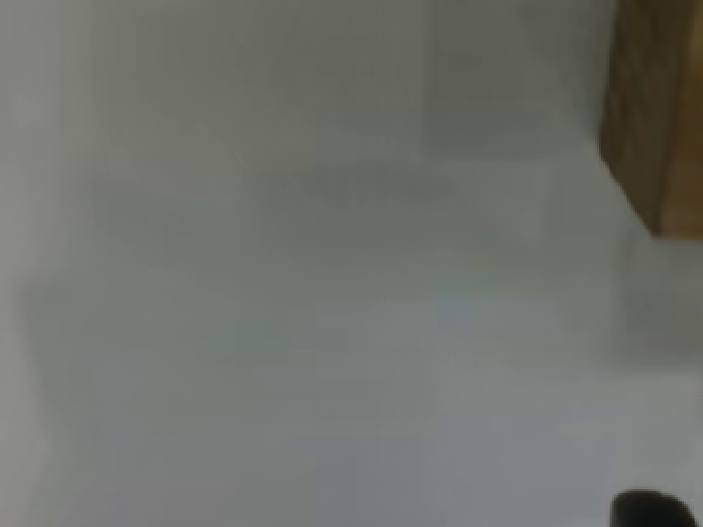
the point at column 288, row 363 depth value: 17.2 cm
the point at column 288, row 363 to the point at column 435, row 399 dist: 2.3 cm
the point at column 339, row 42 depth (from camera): 15.5 cm
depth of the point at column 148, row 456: 17.7 cm
